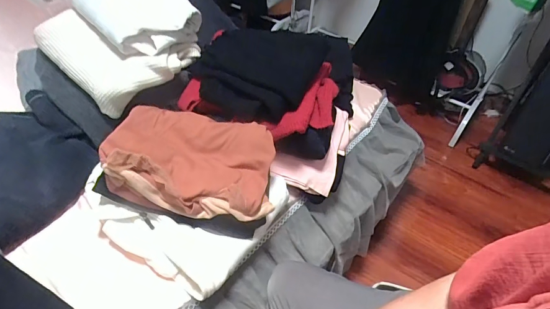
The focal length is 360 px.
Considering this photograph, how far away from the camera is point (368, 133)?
3.138 ft

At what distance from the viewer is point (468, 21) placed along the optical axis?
159.1 centimetres

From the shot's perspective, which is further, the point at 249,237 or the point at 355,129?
the point at 355,129

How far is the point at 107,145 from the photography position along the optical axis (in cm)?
58.1

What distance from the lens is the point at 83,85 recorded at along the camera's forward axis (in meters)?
0.710

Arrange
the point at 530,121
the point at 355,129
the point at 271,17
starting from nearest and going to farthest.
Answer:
the point at 355,129
the point at 530,121
the point at 271,17

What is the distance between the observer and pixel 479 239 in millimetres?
1243

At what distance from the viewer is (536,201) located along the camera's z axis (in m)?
1.381

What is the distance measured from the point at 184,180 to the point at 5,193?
1.087 ft

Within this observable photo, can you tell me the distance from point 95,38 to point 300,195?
1.773 ft

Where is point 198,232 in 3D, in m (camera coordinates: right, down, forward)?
(-0.131, 0.135, 0.611)

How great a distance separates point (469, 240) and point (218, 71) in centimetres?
104.9

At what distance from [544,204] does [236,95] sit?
4.319 feet

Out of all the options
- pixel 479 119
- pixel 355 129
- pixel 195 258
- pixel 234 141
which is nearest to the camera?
pixel 195 258

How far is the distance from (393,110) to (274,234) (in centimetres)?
57.9

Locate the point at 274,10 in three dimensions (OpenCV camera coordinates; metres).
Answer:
(-0.002, -0.866, 2.144)

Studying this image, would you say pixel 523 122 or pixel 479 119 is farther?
pixel 479 119

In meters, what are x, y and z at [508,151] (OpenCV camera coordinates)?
(0.970, -0.012, 1.478)

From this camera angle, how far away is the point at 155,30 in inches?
27.93

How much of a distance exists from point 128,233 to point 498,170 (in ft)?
4.896

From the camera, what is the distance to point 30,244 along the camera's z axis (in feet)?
2.099

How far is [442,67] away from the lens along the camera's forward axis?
5.692 feet

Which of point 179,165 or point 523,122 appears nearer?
point 179,165
